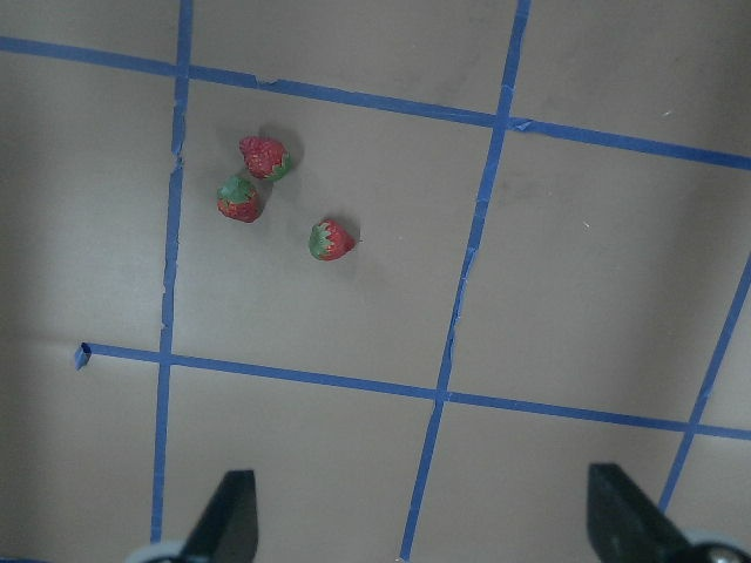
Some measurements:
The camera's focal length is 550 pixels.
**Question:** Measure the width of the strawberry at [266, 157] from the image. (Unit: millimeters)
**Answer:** 33

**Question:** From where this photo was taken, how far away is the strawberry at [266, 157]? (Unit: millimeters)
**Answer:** 395

